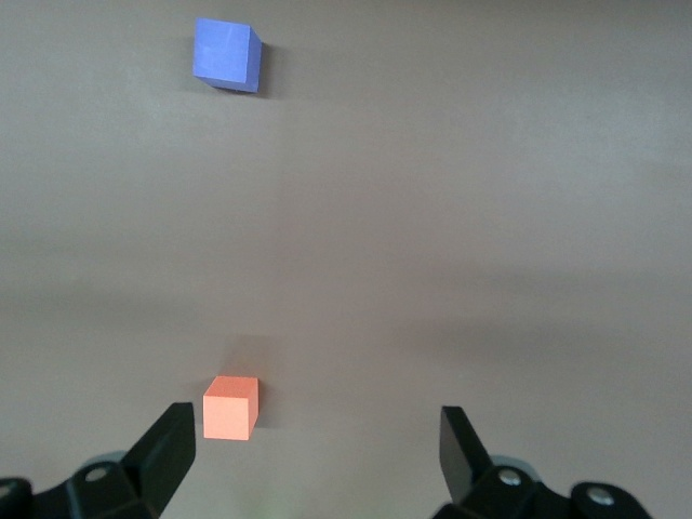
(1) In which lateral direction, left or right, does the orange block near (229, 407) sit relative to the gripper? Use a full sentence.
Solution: Relative to the gripper, the orange block near (229, 407) is on the left.
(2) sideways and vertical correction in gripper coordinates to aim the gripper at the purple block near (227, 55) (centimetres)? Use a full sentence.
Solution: To center the purple block near (227, 55) on the tool axis, the gripper moves 12.0 cm left and 25.1 cm up.
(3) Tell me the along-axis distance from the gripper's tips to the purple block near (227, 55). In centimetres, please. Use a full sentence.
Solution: Measured along the approach axis, the fingertips are short of the purple block near (227, 55) by 32.8 cm.
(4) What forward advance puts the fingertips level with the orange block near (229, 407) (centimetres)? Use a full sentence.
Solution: Along the tool axis, the orange block near (229, 407) sits beyond the tool tip by 37.0 cm.
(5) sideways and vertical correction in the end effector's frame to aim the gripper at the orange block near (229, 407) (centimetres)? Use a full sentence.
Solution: In the gripper's own frame, pointing the fingers straight at the orange block near (229, 407) calls for a shift of 14.3 cm left and 17.7 cm down.
